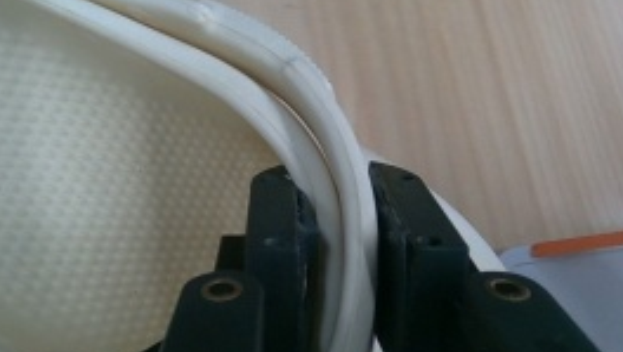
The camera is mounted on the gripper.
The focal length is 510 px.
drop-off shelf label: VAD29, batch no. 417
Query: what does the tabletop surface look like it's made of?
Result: light wood or wood-look laminate
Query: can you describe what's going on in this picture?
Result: two dark gripper fingers are closed around the curved rim of a cream-coloured item with a bumpy, dimpled inside surface. it's over a pale surface with a wood grain, and a greyish flat thing with an orange strip shows at the lower right.
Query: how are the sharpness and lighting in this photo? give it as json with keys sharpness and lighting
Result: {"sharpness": "somewhat soft", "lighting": "dim and diffuse"}
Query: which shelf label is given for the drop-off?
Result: the drop-off shelf label is VAD29.
Query: Let me check the distance from the textured footbed at (x=22, y=152) to pixel (x=345, y=1). A rough figure will do.
Result: 195 mm.
Query: Find the depth of the textured footbed at (x=22, y=152). A rough figure will do.
Result: 157 mm.
Query: Camera-to-pixel (x=263, y=209) range? A rough figure will do.
Result: 87 mm.
Query: Depth of pixel (x=517, y=88) from the viewer? A rough figure will do.
Result: 316 mm.
